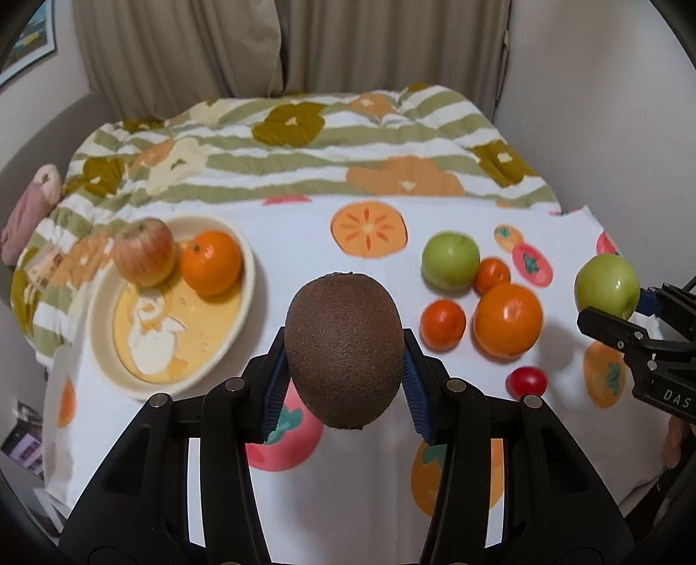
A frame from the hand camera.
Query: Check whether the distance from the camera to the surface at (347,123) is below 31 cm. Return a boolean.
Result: False
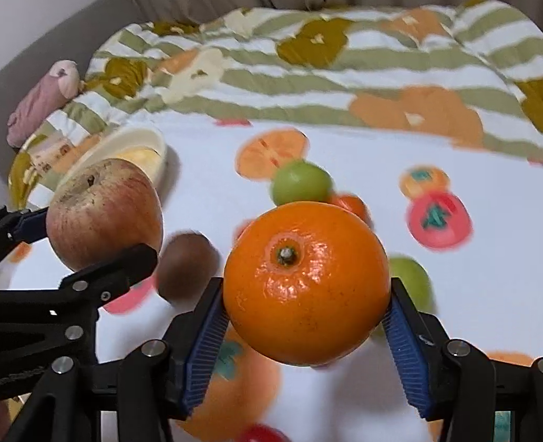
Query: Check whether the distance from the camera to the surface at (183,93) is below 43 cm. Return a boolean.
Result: False
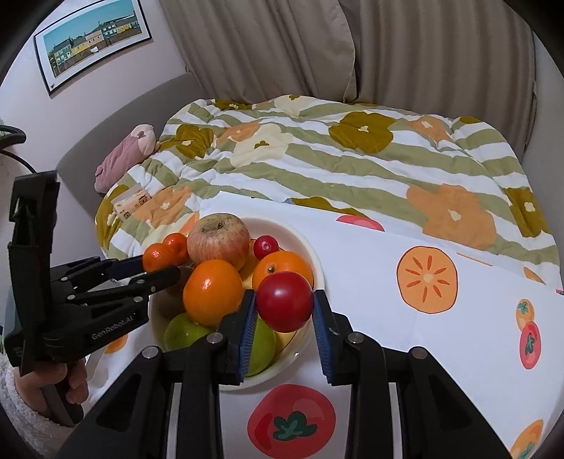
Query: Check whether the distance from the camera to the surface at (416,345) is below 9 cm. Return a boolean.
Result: False
